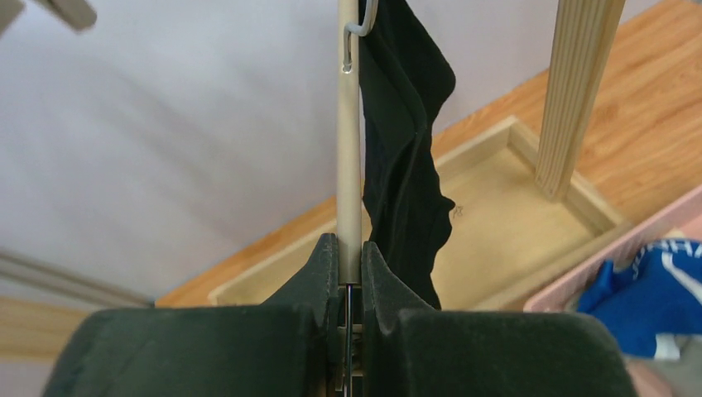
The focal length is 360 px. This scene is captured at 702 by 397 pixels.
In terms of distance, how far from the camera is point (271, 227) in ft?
2.215

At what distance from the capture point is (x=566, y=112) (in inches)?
13.90

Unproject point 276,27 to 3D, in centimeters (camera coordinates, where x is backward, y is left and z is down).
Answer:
(-42.2, 9.6, -20.8)

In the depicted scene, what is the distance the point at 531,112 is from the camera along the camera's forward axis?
0.597m

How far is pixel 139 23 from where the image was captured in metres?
0.371

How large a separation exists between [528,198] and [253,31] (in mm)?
433

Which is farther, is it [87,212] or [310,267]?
[87,212]

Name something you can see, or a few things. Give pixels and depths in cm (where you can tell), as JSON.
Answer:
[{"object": "hanger bar", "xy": [348, 165]}, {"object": "black underwear", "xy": [406, 165], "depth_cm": 20.2}]

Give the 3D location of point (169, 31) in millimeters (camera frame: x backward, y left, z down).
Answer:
(-386, 205, -186)

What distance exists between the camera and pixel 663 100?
52.3 centimetres

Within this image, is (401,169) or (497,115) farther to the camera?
(497,115)

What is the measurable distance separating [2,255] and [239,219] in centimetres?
32.4

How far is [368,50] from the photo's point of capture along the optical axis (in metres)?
0.187

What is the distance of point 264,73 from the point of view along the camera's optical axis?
1.498 ft

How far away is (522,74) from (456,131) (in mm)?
151

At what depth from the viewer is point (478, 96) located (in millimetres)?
622

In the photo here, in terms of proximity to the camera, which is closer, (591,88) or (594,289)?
(591,88)

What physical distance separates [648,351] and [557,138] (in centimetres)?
23.4
